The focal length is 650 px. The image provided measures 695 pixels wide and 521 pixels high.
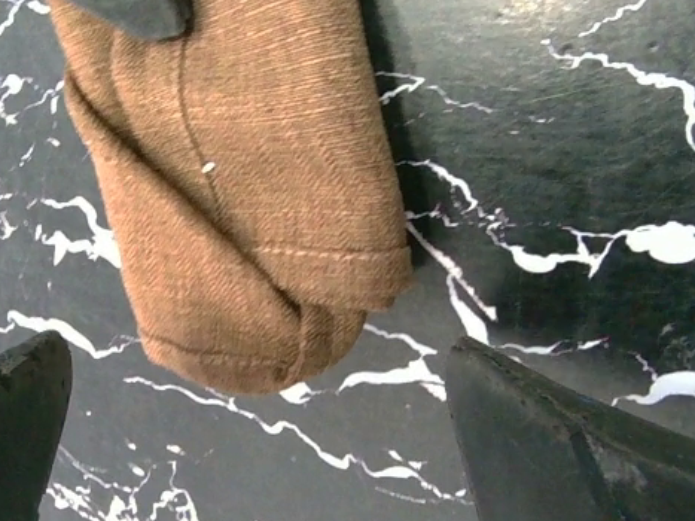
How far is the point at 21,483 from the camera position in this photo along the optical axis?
0.112 m

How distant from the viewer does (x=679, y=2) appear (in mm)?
123

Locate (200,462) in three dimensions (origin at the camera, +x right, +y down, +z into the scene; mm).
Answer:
(-53, 73, 227)

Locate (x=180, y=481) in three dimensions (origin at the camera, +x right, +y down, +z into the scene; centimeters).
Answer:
(-6.3, 8.3, 23.6)

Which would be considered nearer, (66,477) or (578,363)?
(578,363)

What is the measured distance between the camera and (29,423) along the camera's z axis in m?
0.115

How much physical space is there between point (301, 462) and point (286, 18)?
13.4 centimetres

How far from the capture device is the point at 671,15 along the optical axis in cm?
12.4

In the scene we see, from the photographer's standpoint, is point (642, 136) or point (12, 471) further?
point (642, 136)

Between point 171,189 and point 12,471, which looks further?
point 171,189

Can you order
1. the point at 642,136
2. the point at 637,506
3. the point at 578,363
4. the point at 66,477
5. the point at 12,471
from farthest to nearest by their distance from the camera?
the point at 66,477, the point at 578,363, the point at 642,136, the point at 12,471, the point at 637,506

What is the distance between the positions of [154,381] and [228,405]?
0.032 metres

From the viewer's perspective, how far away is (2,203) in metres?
0.225

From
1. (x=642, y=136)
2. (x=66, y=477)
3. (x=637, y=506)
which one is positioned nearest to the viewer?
(x=637, y=506)

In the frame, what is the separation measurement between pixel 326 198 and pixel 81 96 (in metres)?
0.079

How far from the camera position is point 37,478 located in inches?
4.75

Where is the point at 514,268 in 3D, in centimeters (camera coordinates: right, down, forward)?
(3.8, 0.2, 15.3)

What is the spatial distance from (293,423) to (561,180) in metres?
0.108

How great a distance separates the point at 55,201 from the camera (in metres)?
0.212

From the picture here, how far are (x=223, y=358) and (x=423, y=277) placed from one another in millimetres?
55

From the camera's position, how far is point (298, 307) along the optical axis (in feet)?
0.517

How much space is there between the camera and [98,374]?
0.235 metres

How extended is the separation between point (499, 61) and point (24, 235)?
0.583ft
